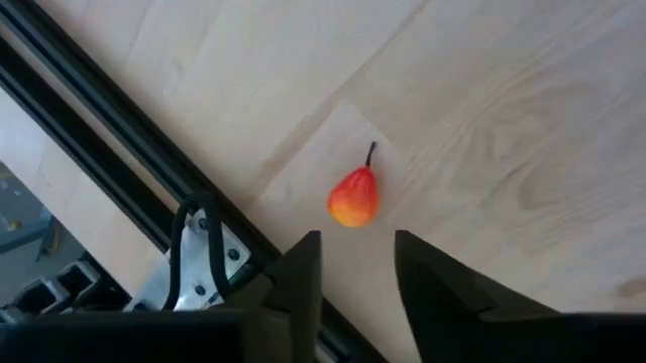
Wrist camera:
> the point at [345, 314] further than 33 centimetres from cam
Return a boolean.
False
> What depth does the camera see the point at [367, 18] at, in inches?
6.5
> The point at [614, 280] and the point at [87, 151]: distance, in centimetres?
34.9
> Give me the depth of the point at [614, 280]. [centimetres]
16.6
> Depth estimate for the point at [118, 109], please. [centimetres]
22.7
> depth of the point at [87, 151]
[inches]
9.8
